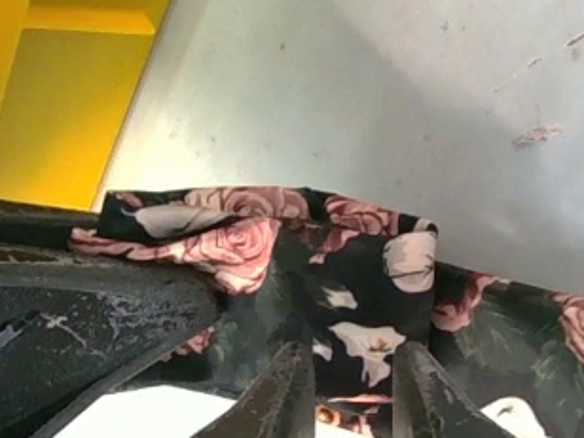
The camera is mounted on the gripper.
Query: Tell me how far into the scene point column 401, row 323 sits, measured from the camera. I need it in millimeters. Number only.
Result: 156
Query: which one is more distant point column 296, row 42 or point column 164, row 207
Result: point column 296, row 42
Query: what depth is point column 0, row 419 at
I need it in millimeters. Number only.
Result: 158
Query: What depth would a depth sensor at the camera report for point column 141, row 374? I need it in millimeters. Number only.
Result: 174
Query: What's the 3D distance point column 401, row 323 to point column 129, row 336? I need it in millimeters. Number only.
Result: 53
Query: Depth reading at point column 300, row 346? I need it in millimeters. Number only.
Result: 153
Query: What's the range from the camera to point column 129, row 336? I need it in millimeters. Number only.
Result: 162
